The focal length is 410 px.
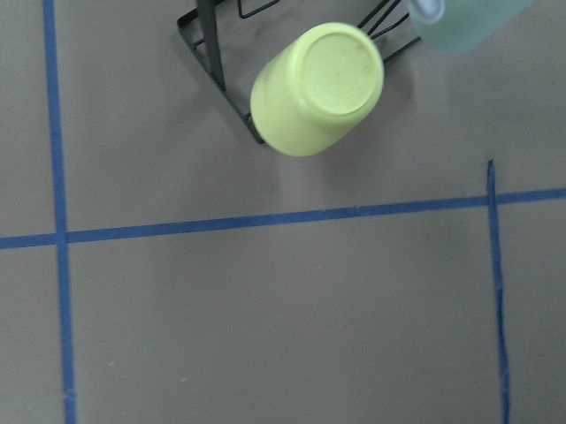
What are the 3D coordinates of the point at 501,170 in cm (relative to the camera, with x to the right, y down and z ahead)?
(21.4, -4.3, 40.3)

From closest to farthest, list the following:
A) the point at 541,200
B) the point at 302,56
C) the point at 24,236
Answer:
the point at 302,56 → the point at 24,236 → the point at 541,200

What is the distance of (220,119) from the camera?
0.378 metres

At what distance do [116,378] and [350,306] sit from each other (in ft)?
0.722

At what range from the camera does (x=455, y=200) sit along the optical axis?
1.304ft

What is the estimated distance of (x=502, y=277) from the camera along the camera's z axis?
400 mm

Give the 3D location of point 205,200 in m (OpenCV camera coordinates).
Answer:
(-0.071, -0.013, 0.376)

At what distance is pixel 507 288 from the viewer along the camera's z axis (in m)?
0.400

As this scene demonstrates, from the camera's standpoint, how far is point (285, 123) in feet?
0.837

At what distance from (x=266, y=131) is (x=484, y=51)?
10.41 inches

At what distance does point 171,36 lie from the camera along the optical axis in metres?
0.375

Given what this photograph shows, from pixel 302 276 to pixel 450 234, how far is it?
0.488 feet

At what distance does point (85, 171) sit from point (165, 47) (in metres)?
0.134

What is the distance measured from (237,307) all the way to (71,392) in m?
0.162

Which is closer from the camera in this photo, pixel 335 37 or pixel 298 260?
pixel 335 37

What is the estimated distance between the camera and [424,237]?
39.4 cm

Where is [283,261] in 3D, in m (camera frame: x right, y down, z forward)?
(0.000, 0.043, 0.381)

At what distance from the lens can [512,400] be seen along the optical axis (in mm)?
397

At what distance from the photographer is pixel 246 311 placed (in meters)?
0.376

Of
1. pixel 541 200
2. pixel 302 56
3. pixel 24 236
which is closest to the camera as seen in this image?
pixel 302 56

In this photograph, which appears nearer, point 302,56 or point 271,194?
point 302,56

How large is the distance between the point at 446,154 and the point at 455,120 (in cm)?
3.4

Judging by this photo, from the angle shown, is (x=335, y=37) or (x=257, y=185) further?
(x=257, y=185)
